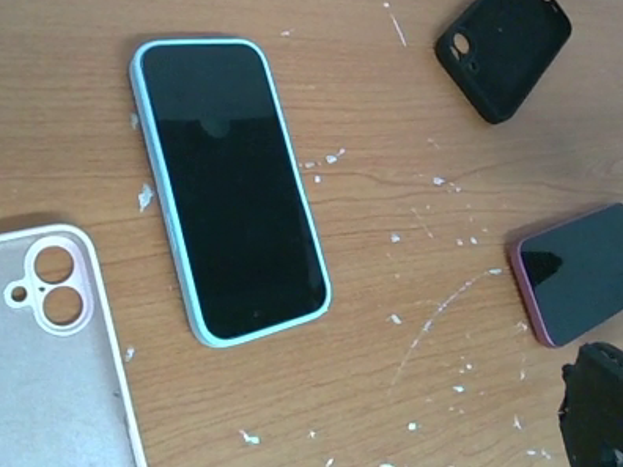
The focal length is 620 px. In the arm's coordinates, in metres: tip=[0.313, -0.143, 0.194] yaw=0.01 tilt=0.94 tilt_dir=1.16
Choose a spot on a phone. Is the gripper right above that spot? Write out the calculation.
Phone: at (244, 242)
Spot straight below the gripper: (46, 400)
Offset right in the picture ~ 0.081 m
Offset up in the picture ~ 0.072 m
Picture right, in the arm's axes = (cos(yaw), sin(yaw)) = (cos(0.01), sin(0.01)) = (1.000, 0.010)
Picture up, in the arm's axes = (-sin(yaw), cos(yaw)) = (-0.010, 1.000)
Move = offset right * picture right + offset up * picture up = 0.081 * (1.000, 0.010) + 0.072 * (-0.010, 1.000) = (0.080, 0.073) m
Target = tip + move = (0.313, -0.143) + (0.080, 0.073) = (0.393, -0.070) m
Length of the move = sqrt(0.080**2 + 0.073**2) = 0.108 m
Lined up (within 0.02 m)? 0.108 >= 0.02, so no
